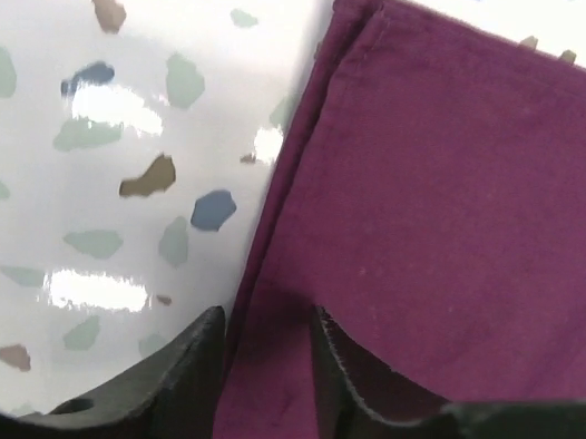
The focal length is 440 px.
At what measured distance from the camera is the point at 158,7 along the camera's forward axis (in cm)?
13.0

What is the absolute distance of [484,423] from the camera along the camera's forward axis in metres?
0.032

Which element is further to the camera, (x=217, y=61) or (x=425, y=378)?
(x=425, y=378)

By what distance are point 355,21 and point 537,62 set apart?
6.6 centimetres

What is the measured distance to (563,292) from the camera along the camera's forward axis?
0.563ft

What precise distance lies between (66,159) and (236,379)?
0.093 metres

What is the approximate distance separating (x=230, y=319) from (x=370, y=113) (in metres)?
0.084

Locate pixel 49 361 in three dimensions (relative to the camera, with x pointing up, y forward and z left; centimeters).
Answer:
(-4.8, 14.3, 8.2)

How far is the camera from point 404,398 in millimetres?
72

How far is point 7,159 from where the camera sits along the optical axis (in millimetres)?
129

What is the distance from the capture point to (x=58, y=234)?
0.136m

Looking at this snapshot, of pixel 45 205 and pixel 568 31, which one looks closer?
pixel 45 205

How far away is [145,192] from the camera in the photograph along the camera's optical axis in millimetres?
138

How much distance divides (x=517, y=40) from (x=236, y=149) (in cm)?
10.4

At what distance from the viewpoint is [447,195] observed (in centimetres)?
15.5

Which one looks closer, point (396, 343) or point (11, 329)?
point (11, 329)

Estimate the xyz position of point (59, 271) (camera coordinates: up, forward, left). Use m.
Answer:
(-0.017, 0.138, 0.075)

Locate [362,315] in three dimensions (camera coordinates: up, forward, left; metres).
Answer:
(-0.035, 0.158, -0.026)

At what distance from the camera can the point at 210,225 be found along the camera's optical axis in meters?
0.144

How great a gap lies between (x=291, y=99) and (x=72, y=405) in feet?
0.346

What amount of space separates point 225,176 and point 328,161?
3.4 centimetres
